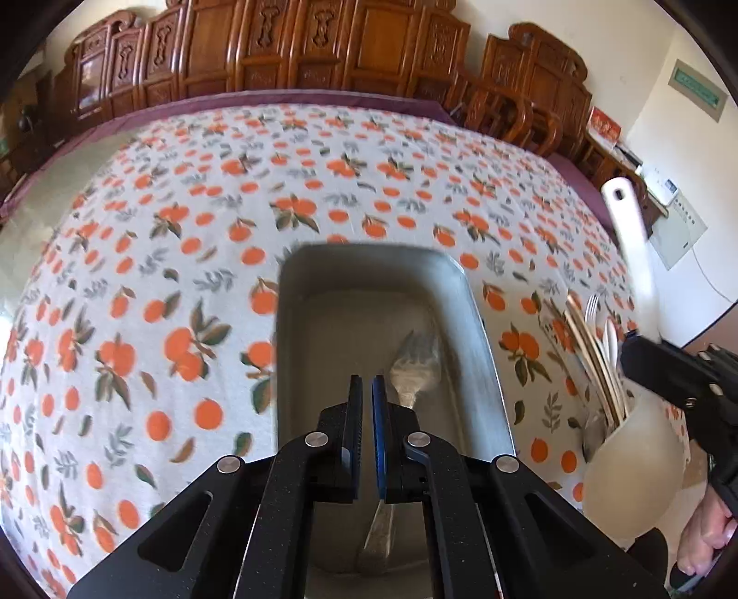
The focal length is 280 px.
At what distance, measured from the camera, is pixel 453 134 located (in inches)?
19.00

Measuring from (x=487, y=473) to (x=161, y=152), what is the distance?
1.719 ft

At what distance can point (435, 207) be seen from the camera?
1.025 ft

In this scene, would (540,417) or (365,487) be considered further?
(540,417)

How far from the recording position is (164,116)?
621 millimetres

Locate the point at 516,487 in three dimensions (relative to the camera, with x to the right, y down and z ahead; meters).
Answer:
(0.038, 0.044, 0.055)

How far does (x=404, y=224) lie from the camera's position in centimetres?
28.4

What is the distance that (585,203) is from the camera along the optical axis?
19.15 inches

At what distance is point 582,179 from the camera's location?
895mm

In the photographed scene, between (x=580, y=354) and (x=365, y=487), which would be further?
(x=580, y=354)

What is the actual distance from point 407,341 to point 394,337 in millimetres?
10

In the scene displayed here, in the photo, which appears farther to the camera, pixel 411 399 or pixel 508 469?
pixel 411 399

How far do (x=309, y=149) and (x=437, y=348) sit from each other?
0.317 m

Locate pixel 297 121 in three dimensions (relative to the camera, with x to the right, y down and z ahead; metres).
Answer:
(-0.121, -0.329, 0.394)

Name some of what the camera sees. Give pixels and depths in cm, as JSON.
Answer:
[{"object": "fork", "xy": [412, 368], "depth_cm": 19.4}, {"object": "tray", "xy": [369, 295], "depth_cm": 22.3}]

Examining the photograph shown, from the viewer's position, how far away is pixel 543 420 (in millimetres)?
194

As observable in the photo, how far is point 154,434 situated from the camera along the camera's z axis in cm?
13.7

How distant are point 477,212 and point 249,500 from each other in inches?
14.35
